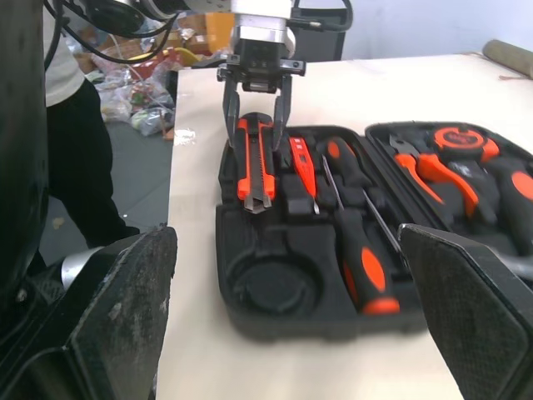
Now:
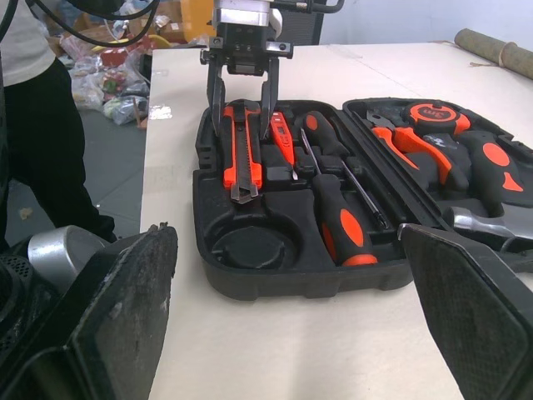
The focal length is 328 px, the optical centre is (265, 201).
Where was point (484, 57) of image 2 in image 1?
[514, 69]
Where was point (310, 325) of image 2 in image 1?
[330, 370]
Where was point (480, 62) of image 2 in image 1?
[510, 74]
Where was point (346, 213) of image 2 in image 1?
[367, 252]
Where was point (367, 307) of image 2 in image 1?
[389, 353]
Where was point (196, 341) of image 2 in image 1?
[217, 383]
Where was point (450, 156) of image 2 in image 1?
[477, 186]
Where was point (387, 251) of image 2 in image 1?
[409, 293]
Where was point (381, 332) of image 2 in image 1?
[402, 380]
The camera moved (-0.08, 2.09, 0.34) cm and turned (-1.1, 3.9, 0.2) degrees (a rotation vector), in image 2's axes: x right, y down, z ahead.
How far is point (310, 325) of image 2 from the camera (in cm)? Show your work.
Same point in image 1: (330, 370)
Lens distortion: small
Without the rotation = (330, 370) rotated by (1.1, -3.9, -0.2) degrees = (307, 360)
Shift in y = 360 − 325 = 35 px
Pixels from centre = 360 − 201 = 159 px
Depth = (focal length × move down − pixels from centre × move ahead) ÷ shift = (328 × 2.09 − 159 × 0.34) ÷ 35 = (685.52 − 54.06) ÷ 35 = 631.46 ÷ 35 = 18.0 cm
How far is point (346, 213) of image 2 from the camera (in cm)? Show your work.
Same point in image 1: (367, 252)
Lens distortion: small
Without the rotation = (367, 252) rotated by (1.1, -3.9, -0.2) degrees = (343, 244)
Shift in y = 244 − 213 = 31 px
Pixels from centre = 244 − 201 = 43 px
Depth = (focal length × move down − pixels from centre × move ahead) ÷ shift = (328 × 2.09 − 43 × 0.34) ÷ 31 = (685.52 − 14.62) ÷ 31 = 670.9 ÷ 31 = 21.6 cm
